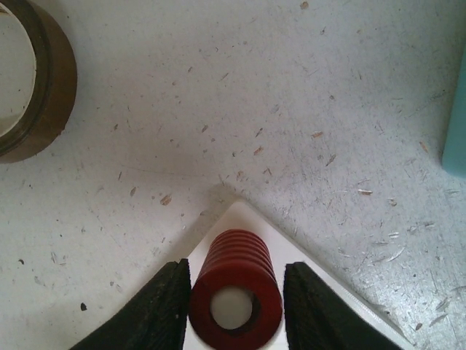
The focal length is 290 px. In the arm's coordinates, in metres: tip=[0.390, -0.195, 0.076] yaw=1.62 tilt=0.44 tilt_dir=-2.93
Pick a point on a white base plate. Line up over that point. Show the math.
White base plate: at (240, 215)
Spot straight below the gripper: (239, 278)
Gap right in the image ≈ -0.004 m
Gap up in the image ≈ 0.012 m
Image right, in the arm's axes = (cos(yaw), sin(yaw)) = (cos(1.62), sin(1.62)) = (-0.049, 0.999)
Image up, in the arm's axes = (-sin(yaw), cos(yaw)) = (-0.999, -0.049)
Move = gap right · image right + gap up · image up = -0.004 · (-0.049, 0.999) + 0.012 · (-0.999, -0.049) = (-0.012, -0.005) m
Target = tip + move = (0.390, -0.195) + (-0.012, -0.005) = (0.378, -0.200) m
Distance to move = √((-0.012)² + (-0.005)²) = 0.013 m
Lined up to begin with (within 0.02 m)? 0.013 < 0.02, so yes
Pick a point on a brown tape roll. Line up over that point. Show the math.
Brown tape roll: at (42, 120)
Spot straight below the gripper: (239, 278)
Gap right in the image ≈ -0.108 m
Gap up in the image ≈ 0.064 m
Image right, in the arm's axes = (cos(yaw), sin(yaw)) = (cos(1.62), sin(1.62)) = (-0.049, 0.999)
Image up, in the arm's axes = (-sin(yaw), cos(yaw)) = (-0.999, -0.049)
Move = gap right · image right + gap up · image up = -0.108 · (-0.049, 0.999) + 0.064 · (-0.999, -0.049) = (-0.059, -0.111) m
Target = tip + move = (0.390, -0.195) + (-0.059, -0.111) = (0.331, -0.306) m
Distance to move = √((-0.059)² + (-0.111)²) = 0.126 m
Lined up to begin with (within 0.02 m)? 0.126 ≥ 0.02, so no
